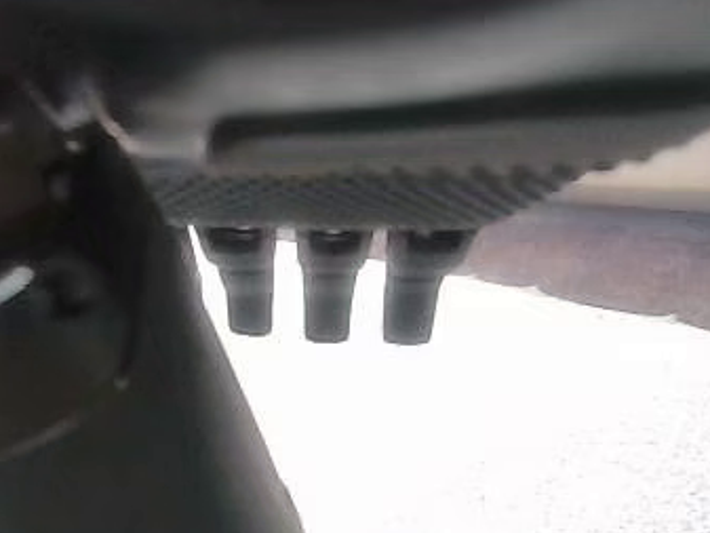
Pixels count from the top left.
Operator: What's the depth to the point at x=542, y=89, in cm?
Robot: The z-distance from the camera to the point at x=542, y=89 is 5.8 cm.
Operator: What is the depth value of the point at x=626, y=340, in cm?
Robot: The point at x=626, y=340 lies at roughly 72.8 cm from the camera.
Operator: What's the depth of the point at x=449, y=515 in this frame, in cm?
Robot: In this image, the depth of the point at x=449, y=515 is roughly 60.4 cm.
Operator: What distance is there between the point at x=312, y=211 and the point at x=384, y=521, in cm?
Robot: The Euclidean distance from the point at x=312, y=211 to the point at x=384, y=521 measures 61.3 cm.
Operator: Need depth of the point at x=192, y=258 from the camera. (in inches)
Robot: The camera sees the point at x=192, y=258 at a depth of 2.7 in.
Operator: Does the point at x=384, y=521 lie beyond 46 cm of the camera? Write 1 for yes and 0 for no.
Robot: 1
